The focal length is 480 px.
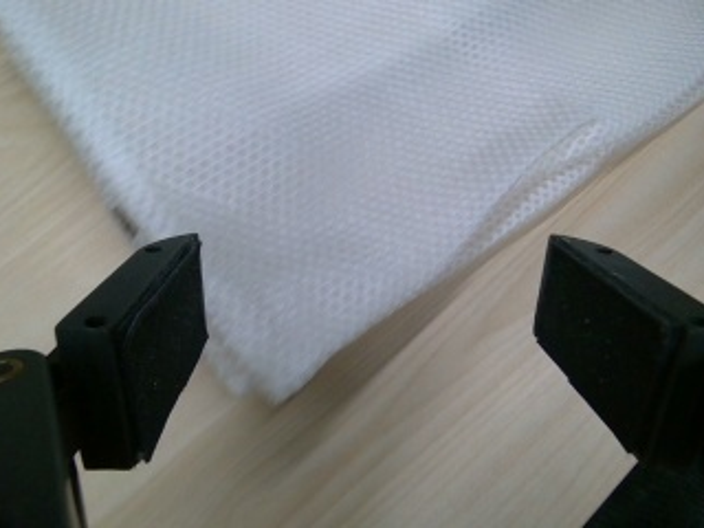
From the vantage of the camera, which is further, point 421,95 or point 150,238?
point 421,95

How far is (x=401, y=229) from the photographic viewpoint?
0.185 meters

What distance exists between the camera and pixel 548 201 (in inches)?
7.59

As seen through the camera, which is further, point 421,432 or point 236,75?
point 236,75

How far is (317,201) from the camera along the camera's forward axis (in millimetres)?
186

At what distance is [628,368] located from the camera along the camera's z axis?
0.080 meters

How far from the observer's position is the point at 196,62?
0.656 feet

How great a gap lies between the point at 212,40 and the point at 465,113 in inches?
4.44

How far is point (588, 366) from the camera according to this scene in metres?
0.090

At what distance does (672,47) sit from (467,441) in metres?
0.205

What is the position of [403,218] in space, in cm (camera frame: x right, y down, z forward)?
(2.0, -1.8, 18.7)

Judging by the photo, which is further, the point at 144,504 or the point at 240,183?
the point at 240,183

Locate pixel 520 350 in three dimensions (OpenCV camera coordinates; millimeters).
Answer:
(63, 32, 179)

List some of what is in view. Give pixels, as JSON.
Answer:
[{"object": "white mesh fabric bag", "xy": [348, 166]}]

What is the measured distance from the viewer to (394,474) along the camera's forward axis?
6.44 inches

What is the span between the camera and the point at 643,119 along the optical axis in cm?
21.2

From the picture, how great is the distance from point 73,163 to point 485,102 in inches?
6.69
